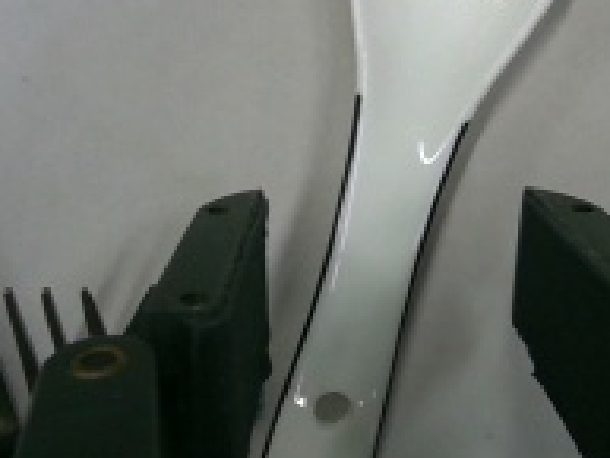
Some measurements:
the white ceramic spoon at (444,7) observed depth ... 5 inches.
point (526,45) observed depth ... 5 inches.
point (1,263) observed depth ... 5 inches.
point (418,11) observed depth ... 5 inches.
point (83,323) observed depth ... 5 inches.
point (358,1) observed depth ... 5 inches.
